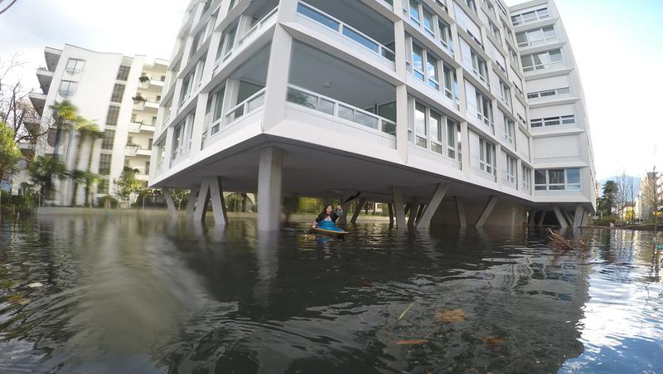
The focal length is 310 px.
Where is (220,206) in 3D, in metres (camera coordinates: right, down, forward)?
(-6.31, 1.13, 17.52)

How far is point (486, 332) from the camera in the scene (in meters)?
2.27

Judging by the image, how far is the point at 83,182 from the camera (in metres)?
35.4

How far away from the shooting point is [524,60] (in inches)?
1342

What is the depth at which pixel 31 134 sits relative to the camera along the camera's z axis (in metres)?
23.4

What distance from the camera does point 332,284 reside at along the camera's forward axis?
149 inches

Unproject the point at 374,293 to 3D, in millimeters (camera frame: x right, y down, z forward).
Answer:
(464, 1163, 3365)

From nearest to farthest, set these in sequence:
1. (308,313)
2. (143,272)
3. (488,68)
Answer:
1. (308,313)
2. (143,272)
3. (488,68)

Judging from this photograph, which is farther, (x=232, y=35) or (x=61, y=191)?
(x=61, y=191)

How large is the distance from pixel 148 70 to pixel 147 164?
18.2 meters

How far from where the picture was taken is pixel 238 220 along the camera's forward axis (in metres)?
25.6

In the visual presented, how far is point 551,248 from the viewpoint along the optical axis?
9.66 meters

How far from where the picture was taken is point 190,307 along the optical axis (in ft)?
8.80

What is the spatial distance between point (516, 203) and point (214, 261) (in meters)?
30.8

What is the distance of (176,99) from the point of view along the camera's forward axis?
20844 mm

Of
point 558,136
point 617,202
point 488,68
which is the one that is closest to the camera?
point 488,68

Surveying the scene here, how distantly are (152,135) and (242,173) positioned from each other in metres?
41.8

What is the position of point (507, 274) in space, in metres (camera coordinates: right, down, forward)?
(2.76, 1.38, 4.85)

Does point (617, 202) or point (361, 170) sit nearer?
point (361, 170)

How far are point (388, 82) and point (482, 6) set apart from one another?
18.7 m

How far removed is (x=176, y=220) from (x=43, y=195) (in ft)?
53.4

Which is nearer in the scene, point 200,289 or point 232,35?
point 200,289

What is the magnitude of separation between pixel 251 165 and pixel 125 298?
35.9 ft
